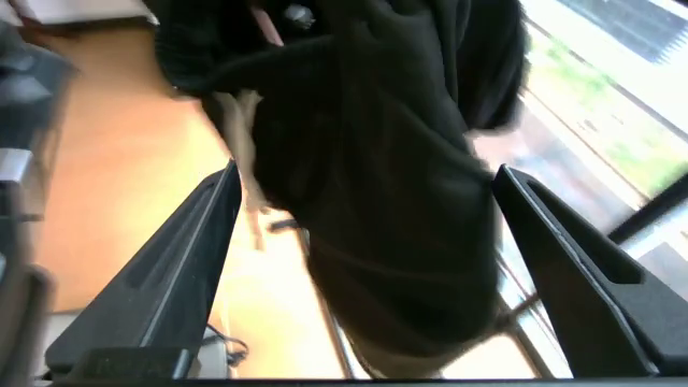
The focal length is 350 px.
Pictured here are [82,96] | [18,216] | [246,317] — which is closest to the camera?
[18,216]

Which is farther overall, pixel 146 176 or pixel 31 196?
pixel 146 176

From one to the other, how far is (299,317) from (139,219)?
731 millimetres

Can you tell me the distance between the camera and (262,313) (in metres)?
1.212

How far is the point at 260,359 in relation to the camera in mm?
1124

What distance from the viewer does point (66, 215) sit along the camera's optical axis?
1.319 metres

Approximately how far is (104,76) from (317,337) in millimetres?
1740

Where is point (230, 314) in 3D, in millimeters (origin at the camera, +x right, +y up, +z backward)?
(-386, -409, -1194)

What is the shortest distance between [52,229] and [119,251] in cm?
27.8

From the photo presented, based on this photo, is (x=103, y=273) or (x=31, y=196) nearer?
(x=31, y=196)

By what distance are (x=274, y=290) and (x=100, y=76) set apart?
152.6cm

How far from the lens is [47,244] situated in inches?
48.93

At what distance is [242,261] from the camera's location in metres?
1.319

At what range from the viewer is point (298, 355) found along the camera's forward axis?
115.0 centimetres

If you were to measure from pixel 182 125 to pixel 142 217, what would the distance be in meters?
0.537

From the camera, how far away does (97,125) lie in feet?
5.306

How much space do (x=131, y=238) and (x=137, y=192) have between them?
215mm

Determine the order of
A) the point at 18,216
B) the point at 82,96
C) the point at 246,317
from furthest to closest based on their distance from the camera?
1. the point at 82,96
2. the point at 246,317
3. the point at 18,216

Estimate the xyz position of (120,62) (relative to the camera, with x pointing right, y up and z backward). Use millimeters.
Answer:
(-1231, 735, -1913)

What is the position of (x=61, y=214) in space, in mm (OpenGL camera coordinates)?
(-1077, -73, -1321)

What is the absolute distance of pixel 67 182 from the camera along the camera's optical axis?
55.53 inches

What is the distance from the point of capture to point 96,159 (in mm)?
1496

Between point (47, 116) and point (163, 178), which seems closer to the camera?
point (47, 116)
